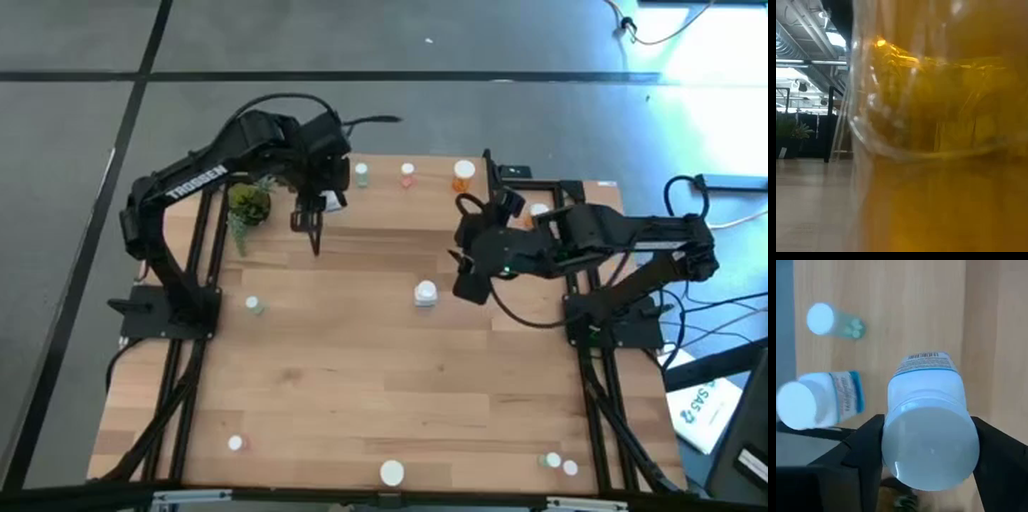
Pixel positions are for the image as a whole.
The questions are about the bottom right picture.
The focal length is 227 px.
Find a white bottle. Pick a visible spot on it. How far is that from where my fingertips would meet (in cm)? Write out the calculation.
Where the fingertips would meet: at (930, 427), depth ≈ 11.0 cm
White bottle: at (927, 428), depth ≈ 8.4 cm
Forward = object depth − fingertip depth = 8.4 − 11.0 = -2.6 cm
Right of the fingertips ≈ -0.3 cm
Down from the fingertips ≈ -0.4 cm
Total distance = √(forward² + right² + down²) = √((-2.6)² + (-0.3)² + (-0.4)²) = 2.6 cm
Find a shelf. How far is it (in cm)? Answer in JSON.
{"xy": [892, 343], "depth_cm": 23.7}
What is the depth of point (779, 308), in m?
1.521
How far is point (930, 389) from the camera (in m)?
0.097
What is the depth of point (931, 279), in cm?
21.9
